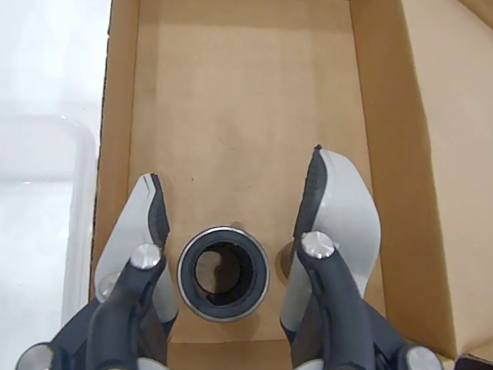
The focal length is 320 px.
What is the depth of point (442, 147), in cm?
21.5
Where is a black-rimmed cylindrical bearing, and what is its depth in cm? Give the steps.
Pixel: (219, 240)
Edge pixels: (223, 226), (223, 321)
Apparent span = 321 - 226 = 95 px
Real span ~ 5.1 cm
Distance from the camera = focal length * real span / apparent span = 320 * 5.1 / 95 = 17.2 cm
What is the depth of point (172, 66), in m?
0.27
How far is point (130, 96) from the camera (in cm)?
25.3
